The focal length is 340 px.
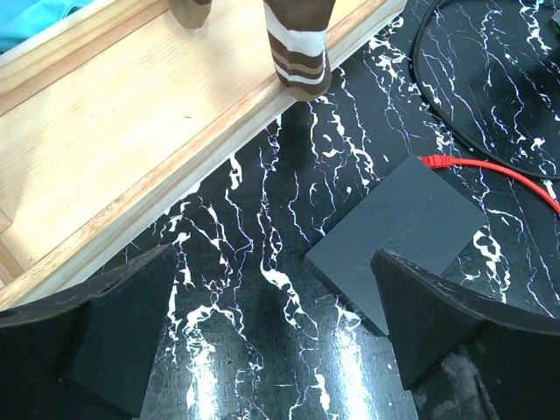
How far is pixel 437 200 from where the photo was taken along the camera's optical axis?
33.5 centimetres

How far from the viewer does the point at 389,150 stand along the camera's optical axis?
384 mm

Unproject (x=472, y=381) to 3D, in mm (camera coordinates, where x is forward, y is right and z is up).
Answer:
(77, 44, -38)

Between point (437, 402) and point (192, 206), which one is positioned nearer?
point (437, 402)

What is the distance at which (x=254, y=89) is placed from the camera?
346mm

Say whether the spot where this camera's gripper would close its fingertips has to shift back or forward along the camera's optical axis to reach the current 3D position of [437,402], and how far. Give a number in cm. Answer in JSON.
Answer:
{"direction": "back", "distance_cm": 5.6}

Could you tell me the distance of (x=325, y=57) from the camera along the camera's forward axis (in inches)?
11.65

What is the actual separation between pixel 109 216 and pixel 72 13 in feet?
0.867

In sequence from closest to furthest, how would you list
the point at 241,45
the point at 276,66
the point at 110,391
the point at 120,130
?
the point at 110,391 < the point at 276,66 < the point at 120,130 < the point at 241,45

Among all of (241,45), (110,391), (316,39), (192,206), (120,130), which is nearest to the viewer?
(110,391)

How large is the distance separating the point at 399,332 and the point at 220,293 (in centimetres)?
22.6

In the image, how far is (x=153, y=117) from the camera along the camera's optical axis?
387 mm

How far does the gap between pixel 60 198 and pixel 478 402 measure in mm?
390

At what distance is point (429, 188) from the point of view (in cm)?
33.9

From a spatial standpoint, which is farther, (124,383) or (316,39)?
(316,39)

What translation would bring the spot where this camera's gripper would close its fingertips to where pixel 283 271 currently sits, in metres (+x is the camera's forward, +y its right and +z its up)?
(0.182, 0.004, -0.037)

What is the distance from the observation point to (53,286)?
0.959 ft

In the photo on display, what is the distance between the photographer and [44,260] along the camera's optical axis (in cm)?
27.7

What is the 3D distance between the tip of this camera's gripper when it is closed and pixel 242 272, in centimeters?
18.8

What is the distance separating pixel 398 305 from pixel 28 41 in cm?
45.0

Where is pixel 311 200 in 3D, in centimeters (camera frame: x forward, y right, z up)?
(35.9, 3.1, 1.3)

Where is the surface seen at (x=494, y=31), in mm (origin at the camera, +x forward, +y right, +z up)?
(455, 288, 245)

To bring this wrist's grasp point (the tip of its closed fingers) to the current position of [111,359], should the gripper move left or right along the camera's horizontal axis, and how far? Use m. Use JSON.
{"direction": "left", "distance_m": 0.044}

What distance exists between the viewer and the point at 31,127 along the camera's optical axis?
0.378m

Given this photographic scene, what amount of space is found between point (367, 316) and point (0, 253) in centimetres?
34.0

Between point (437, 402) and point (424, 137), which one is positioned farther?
point (424, 137)

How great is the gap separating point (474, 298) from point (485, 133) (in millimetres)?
375
